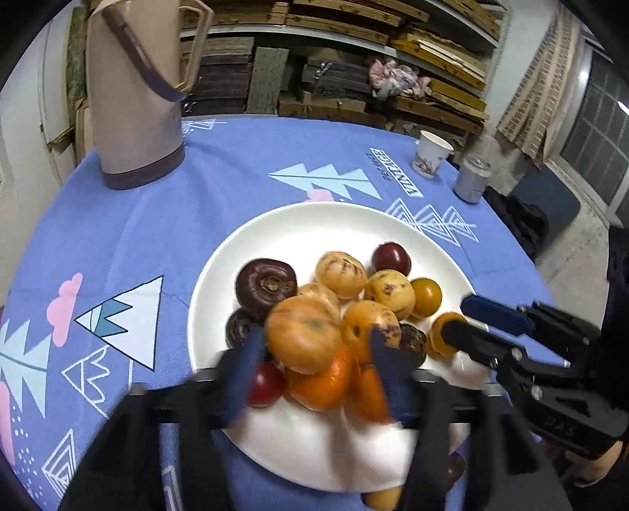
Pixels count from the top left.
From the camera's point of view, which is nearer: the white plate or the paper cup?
The white plate.
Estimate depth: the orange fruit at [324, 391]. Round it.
0.13 m.
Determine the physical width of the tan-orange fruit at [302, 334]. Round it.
0.04 m.
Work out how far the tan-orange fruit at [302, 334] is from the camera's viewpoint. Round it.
0.11 m.
